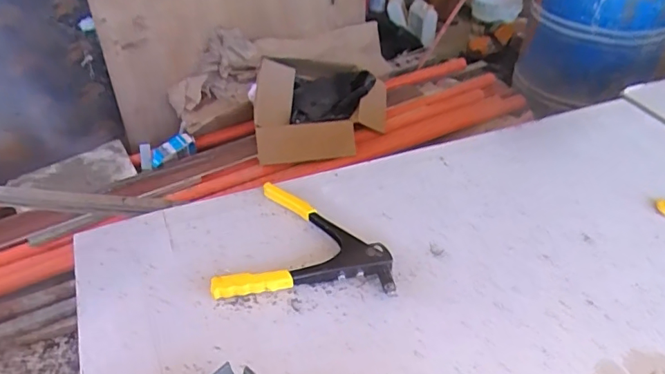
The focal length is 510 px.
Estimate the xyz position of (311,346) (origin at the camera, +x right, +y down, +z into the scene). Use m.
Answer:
(-0.026, 0.195, 0.619)

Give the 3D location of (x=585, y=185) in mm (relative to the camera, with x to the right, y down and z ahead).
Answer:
(426, -2, 850)

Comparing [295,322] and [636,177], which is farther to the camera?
[636,177]

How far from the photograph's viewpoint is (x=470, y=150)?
0.938 meters

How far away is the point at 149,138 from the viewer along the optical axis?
218.7 centimetres

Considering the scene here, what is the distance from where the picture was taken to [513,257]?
0.753 meters

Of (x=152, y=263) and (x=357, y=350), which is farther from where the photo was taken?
(x=152, y=263)

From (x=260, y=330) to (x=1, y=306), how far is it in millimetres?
1311

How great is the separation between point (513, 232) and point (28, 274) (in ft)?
5.030

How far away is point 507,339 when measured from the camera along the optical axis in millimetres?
642

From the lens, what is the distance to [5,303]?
154.7cm

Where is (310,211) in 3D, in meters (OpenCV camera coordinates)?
(-0.035, 0.038, 0.787)

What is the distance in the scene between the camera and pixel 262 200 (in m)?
0.818

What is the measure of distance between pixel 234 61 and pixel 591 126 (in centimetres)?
146.2

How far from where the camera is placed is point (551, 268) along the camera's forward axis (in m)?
0.733

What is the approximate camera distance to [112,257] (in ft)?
2.335

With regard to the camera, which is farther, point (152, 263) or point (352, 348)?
point (152, 263)

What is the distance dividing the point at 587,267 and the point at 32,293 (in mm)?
1551

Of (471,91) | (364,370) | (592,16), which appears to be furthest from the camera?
(471,91)

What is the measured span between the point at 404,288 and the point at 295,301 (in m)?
0.151

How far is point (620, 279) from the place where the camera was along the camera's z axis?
72.0cm

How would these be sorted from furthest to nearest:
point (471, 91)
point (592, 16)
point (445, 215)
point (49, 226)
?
point (471, 91) > point (592, 16) > point (49, 226) > point (445, 215)

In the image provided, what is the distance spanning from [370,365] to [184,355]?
0.735 feet
